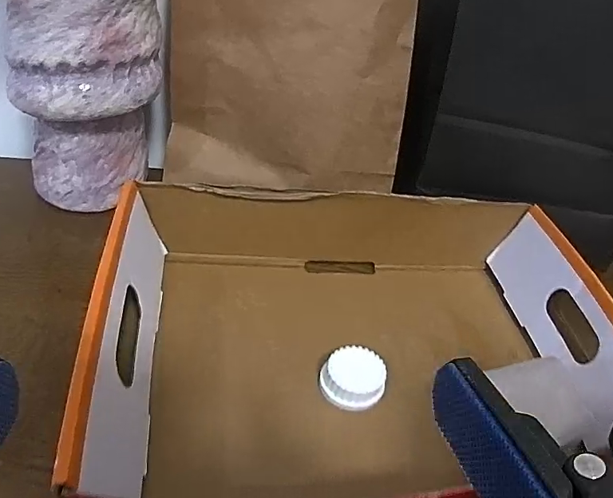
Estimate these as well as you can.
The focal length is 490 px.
- Camera-to-spot at (552,360) range in mm?
- 288 millimeters
- What's the camera depth reading for the spot at (251,488) in mm?
- 230 millimeters
- Give the depth of the spot at (377,219) relative to the camera. (Unit: mm)
- 368 millimeters
- What depth does the camera see the spot at (340,121) at in mm?
- 392 millimeters
